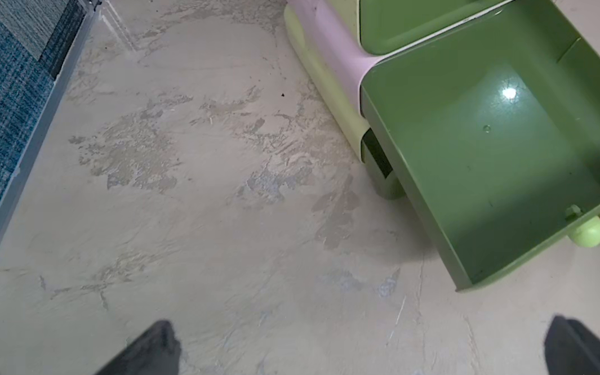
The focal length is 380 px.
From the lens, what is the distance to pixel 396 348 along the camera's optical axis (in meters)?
0.32

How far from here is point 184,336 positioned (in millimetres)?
357

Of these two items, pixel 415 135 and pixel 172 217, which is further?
pixel 172 217

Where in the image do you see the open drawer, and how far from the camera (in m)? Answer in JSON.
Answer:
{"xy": [489, 160], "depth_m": 0.287}

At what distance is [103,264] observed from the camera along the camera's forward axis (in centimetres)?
40.0

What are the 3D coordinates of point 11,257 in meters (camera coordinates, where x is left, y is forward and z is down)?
(0.262, 0.423, 0.056)

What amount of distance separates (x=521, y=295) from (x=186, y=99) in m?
0.41

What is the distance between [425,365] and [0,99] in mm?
532

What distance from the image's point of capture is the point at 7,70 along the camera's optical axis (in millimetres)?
506

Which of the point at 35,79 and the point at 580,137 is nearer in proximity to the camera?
the point at 580,137

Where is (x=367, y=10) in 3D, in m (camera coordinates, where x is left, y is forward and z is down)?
(-0.041, 0.218, -0.102)

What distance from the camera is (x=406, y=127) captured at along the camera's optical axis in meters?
0.30

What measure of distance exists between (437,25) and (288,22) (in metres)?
0.22

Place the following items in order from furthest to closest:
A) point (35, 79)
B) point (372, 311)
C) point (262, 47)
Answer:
1. point (35, 79)
2. point (262, 47)
3. point (372, 311)

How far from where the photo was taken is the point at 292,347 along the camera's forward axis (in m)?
0.34

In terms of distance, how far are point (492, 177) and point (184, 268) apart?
281 mm

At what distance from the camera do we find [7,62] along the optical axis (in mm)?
505

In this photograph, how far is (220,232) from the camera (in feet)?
1.28
